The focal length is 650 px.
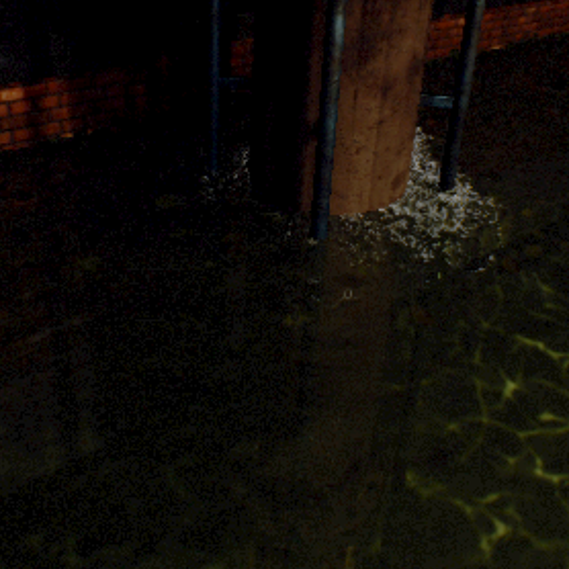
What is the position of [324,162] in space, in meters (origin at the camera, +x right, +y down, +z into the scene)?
(0.20, -0.64, 3.29)

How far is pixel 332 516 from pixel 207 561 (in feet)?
4.80

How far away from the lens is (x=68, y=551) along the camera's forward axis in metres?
6.01

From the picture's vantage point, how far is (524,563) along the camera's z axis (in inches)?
268

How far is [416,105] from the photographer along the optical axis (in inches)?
147

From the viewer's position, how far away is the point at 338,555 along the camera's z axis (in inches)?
225

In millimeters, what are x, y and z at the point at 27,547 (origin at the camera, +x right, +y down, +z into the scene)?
(-2074, 2015, 5909)

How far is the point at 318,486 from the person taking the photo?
16.8ft

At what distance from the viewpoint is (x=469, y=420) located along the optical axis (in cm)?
781

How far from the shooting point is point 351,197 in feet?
12.3

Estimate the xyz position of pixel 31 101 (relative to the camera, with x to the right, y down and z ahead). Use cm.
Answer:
(-170, -125, 425)

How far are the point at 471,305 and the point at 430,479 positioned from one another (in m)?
2.48

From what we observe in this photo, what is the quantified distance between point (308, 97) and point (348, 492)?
3135 mm

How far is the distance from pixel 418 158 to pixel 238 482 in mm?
3834

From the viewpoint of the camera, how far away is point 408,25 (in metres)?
3.24

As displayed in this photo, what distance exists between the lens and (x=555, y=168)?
9400 millimetres

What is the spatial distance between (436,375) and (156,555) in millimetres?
3631
